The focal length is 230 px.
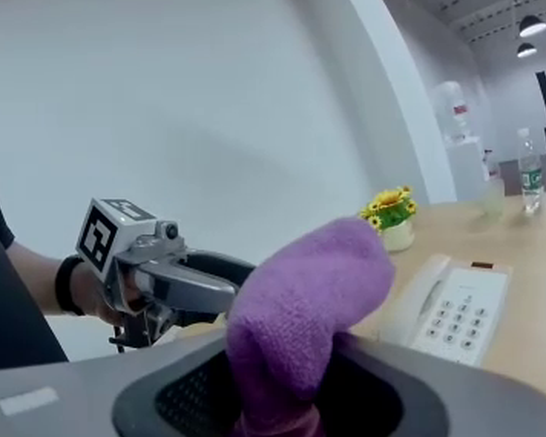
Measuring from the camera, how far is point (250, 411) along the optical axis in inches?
3.35

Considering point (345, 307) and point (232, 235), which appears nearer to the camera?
point (345, 307)

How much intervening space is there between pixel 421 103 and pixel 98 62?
166.6 centimetres

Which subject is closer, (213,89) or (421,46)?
(213,89)

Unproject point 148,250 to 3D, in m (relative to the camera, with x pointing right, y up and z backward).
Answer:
(-0.122, -0.031, -0.211)

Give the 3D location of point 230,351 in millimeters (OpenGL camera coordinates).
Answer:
(-17, -51, -82)

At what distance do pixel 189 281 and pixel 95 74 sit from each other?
880mm

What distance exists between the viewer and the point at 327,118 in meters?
1.117

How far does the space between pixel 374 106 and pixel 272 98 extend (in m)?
0.615

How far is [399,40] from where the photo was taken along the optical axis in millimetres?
1188

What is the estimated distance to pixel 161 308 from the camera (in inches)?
8.57

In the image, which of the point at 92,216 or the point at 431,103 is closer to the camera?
the point at 92,216

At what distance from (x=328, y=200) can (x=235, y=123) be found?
54.2 cm

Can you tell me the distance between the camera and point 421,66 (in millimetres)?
2324

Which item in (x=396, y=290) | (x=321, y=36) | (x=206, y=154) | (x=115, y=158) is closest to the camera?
(x=396, y=290)

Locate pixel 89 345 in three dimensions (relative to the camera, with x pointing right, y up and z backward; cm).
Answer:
(-58.0, -39.7, -57.2)

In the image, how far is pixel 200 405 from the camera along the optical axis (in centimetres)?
7.0

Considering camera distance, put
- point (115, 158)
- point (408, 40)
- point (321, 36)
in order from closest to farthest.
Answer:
point (115, 158)
point (321, 36)
point (408, 40)

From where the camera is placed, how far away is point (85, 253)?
0.657ft

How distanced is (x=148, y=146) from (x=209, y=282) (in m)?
0.699

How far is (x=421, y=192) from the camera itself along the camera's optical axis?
1.158 m

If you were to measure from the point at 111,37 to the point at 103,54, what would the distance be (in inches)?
3.31

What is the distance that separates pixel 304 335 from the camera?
0.250ft
